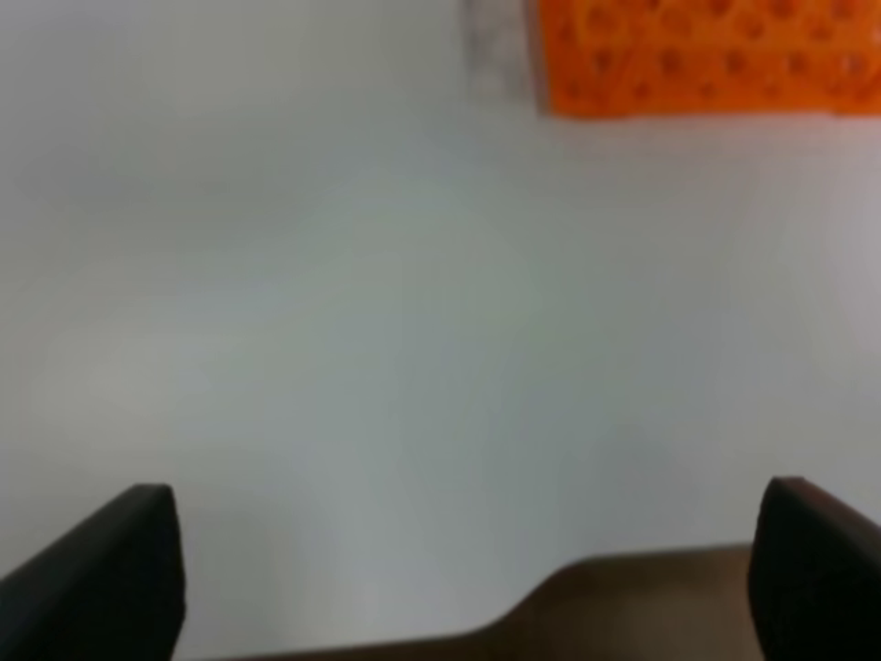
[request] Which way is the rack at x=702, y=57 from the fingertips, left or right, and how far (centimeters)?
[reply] 12.3 cm right
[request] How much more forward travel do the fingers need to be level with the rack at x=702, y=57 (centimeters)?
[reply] 32.7 cm
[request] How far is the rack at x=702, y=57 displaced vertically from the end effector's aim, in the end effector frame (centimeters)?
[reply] 3.8 cm up
